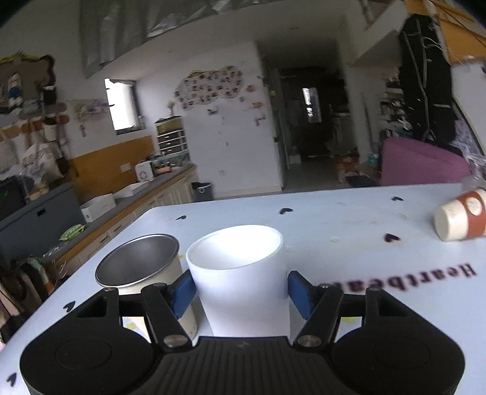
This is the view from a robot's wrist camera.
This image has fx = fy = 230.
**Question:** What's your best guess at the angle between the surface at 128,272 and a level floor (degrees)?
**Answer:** 5°

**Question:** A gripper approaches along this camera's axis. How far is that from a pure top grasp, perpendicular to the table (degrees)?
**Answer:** 72°

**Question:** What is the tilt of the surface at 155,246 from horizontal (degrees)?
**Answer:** 18°

